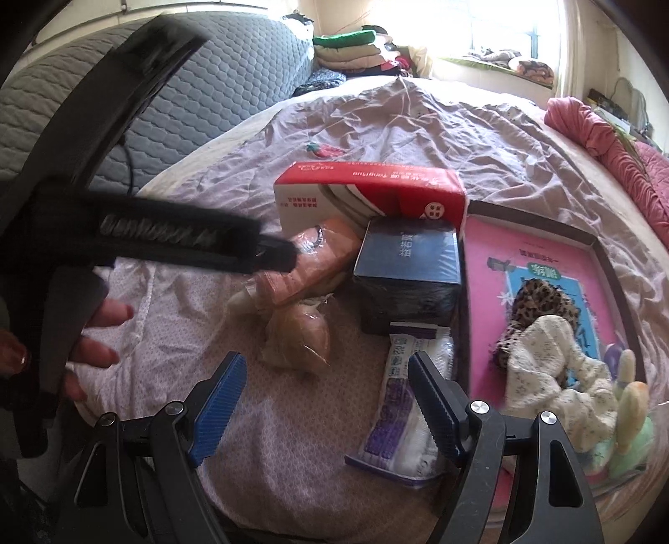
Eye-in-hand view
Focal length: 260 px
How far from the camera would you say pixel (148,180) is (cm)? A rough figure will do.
approx. 49 centimetres

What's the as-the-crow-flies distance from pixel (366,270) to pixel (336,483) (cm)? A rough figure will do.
approx. 15 centimetres

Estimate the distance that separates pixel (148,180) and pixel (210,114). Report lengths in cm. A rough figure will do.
approx. 33 centimetres

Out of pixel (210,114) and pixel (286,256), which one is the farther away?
pixel (210,114)

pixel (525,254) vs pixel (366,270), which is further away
pixel (525,254)

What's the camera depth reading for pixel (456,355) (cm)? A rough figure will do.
approx. 17 centimetres

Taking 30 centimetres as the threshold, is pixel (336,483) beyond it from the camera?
no

